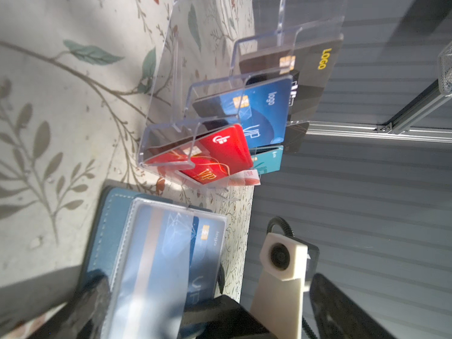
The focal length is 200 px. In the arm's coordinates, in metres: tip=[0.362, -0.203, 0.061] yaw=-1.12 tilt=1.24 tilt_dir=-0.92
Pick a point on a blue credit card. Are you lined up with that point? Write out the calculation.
Blue credit card: pixel (259, 103)
Where the gripper would land if lowered vertically: (135, 267)
Error right in the picture ~ 0.056 m
Error up in the picture ~ 0.076 m
Picture right, in the arm's axes = (cos(yaw), sin(yaw)) = (cos(-1.12), sin(-1.12)) = (0.436, -0.900)
Picture up, in the arm's axes = (-sin(yaw), cos(yaw)) = (0.900, 0.436)
Move = error right * picture right + error up * picture up = 0.056 * (0.436, -0.900) + 0.076 * (0.900, 0.436) = (0.093, -0.017) m
Goal = tip + move = (0.362, -0.203) + (0.093, -0.017) = (0.455, -0.220) m
Length of the move = sqrt(0.093**2 + (-0.017)**2) = 0.095 m
Lined up (within 0.02 m)? 0.095 >= 0.02, so no
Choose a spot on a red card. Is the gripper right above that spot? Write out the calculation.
Red card: pixel (221, 157)
Where the gripper would land if lowered vertically: (135, 267)
Error right in the picture ~ 0.058 m
Error up in the picture ~ 0.044 m
Picture right, in the arm's axes = (cos(yaw), sin(yaw)) = (cos(-1.12), sin(-1.12)) = (0.436, -0.900)
Picture up, in the arm's axes = (-sin(yaw), cos(yaw)) = (0.900, 0.436)
Move = error right * picture right + error up * picture up = 0.058 * (0.436, -0.900) + 0.044 * (0.900, 0.436) = (0.065, -0.033) m
Goal = tip + move = (0.362, -0.203) + (0.065, -0.033) = (0.427, -0.236) m
Length of the move = sqrt(0.065**2 + (-0.033)**2) = 0.073 m
Lined up (within 0.02 m)? 0.073 >= 0.02, so no
